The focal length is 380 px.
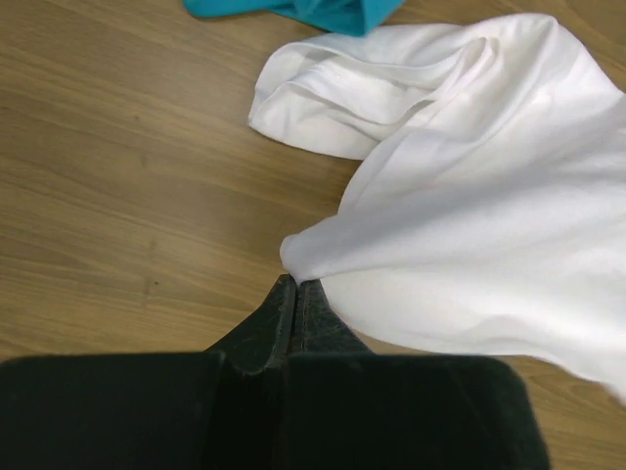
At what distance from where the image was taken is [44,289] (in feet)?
0.856

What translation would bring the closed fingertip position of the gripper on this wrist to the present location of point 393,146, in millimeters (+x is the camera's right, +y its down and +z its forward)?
(51, -71, 74)

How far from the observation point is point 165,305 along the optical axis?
27.5 cm

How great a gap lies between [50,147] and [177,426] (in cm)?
27.4

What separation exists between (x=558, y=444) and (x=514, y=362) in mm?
107

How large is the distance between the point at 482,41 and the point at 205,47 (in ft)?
0.552

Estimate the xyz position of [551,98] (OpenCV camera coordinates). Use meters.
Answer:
(0.152, -0.091, 0.244)

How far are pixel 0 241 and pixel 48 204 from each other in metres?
0.041

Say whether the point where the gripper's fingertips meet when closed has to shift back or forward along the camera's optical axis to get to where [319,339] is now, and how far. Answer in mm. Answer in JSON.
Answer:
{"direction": "back", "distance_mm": 65}

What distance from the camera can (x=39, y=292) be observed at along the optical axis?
0.261 meters

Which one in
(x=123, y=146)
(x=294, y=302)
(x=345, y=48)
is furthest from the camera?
(x=123, y=146)

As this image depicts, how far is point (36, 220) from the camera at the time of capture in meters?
0.250

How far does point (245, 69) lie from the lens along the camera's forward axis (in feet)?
0.804

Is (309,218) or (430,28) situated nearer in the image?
(430,28)

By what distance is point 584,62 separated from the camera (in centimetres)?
24.1

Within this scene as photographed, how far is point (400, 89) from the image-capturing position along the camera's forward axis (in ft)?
0.735

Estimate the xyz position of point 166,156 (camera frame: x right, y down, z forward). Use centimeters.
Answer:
(-9.8, -5.6, 25.1)

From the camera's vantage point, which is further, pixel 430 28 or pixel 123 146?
pixel 123 146

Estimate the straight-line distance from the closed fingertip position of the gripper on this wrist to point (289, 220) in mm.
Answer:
127

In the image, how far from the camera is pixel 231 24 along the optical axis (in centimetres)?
23.8

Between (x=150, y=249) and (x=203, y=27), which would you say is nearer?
(x=203, y=27)

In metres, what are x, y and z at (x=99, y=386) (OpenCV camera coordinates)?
(-0.018, 0.012, 0.032)

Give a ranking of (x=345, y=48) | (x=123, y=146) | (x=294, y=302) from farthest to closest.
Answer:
(x=123, y=146), (x=345, y=48), (x=294, y=302)

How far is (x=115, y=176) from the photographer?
250 mm

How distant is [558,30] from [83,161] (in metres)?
0.308

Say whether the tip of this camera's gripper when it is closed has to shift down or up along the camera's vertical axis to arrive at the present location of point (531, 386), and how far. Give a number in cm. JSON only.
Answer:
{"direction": "down", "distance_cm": 11.2}

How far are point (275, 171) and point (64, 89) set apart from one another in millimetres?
139
